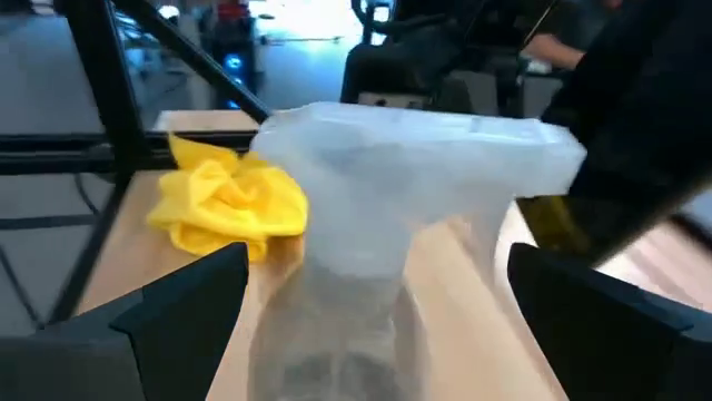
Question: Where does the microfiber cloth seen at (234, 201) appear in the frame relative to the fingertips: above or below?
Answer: In the frame, the microfiber cloth seen at (234, 201) is above the fingertips.

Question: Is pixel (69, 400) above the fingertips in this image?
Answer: No.

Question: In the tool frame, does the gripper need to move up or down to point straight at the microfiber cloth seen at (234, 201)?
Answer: Shift down.

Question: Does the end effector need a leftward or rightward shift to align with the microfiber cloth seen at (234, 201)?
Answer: My answer: left.

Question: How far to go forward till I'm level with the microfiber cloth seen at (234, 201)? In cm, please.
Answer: About 27 cm along the axis.

